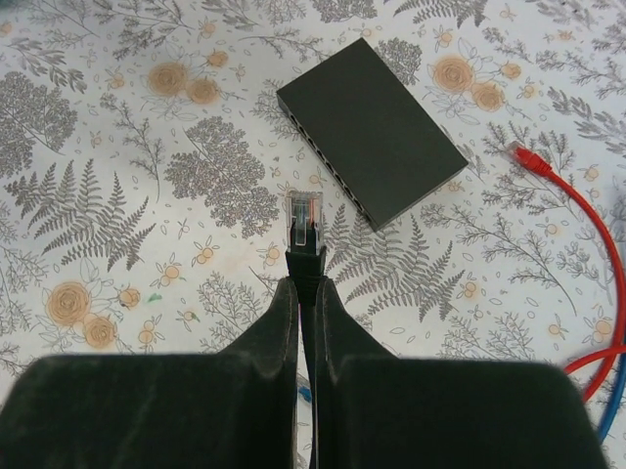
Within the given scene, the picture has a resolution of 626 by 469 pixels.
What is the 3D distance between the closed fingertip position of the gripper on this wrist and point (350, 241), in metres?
0.20

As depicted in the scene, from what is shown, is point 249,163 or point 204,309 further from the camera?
point 249,163

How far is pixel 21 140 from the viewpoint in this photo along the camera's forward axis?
381mm

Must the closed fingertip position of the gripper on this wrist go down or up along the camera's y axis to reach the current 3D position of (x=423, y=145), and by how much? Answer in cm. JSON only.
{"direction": "up", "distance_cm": 10.2}

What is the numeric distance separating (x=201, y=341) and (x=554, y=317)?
31.0cm

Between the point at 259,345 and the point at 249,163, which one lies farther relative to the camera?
the point at 249,163

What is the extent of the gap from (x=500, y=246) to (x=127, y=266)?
1.117ft

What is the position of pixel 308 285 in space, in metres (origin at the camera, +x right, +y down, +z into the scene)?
(-0.002, 0.017, 0.137)

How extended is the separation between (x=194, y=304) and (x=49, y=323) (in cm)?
13.4

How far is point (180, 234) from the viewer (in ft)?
1.17

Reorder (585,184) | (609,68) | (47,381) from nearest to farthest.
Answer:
(47,381)
(585,184)
(609,68)

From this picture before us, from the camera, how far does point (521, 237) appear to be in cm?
34.6

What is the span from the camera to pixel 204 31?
0.40 meters

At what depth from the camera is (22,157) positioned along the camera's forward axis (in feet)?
1.24

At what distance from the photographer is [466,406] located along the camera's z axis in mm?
32

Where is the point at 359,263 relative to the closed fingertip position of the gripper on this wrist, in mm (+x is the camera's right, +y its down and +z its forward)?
(43, 3, 197)

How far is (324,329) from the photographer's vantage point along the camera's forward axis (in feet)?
0.31

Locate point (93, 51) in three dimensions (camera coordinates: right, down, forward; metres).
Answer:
(-0.231, -0.197, 0.399)

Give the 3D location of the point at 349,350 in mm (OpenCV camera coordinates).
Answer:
(8, 24, 81)

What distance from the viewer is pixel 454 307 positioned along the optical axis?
336mm

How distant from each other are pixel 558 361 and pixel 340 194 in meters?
0.24

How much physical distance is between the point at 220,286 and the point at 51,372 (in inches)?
12.57

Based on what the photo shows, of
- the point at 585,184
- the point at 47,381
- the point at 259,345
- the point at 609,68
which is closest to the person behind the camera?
the point at 47,381

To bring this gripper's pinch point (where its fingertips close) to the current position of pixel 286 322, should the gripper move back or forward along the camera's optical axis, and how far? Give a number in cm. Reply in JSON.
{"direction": "back", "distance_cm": 5.1}

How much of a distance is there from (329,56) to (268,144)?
113mm

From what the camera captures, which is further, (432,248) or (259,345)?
(432,248)

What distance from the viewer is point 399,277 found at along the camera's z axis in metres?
0.34
